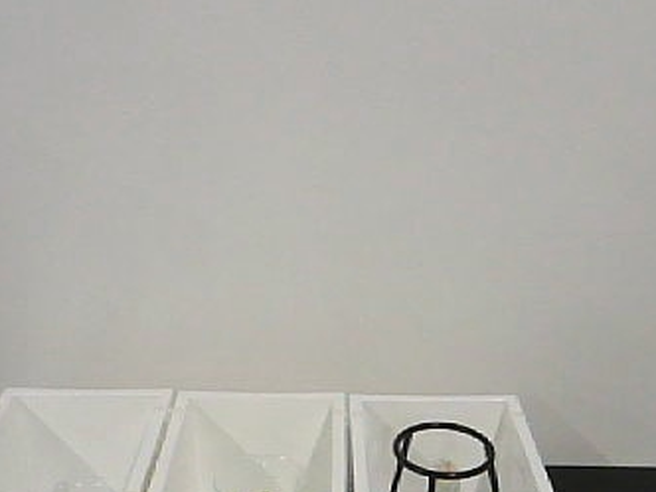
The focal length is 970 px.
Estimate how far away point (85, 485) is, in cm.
92.0
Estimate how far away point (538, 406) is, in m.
0.957
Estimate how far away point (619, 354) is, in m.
0.938
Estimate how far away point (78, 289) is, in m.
0.917
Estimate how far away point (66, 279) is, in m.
0.911
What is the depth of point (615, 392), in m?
0.952
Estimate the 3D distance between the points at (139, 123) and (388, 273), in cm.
26.1
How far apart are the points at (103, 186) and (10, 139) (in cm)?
9.1
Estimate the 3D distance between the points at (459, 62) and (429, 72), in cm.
2.6
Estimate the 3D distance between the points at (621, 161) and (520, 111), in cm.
10.2
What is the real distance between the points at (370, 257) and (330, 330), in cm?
8.2
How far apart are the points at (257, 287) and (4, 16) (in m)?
0.318
